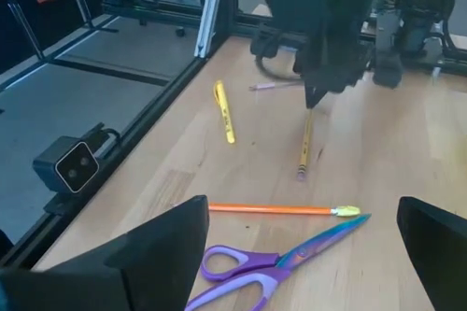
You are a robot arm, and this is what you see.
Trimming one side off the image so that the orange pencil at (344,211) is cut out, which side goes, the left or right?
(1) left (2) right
(2) right
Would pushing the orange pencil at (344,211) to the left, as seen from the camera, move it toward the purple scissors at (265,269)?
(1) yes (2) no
(1) yes
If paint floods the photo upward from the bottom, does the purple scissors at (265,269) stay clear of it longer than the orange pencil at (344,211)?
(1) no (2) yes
(1) no
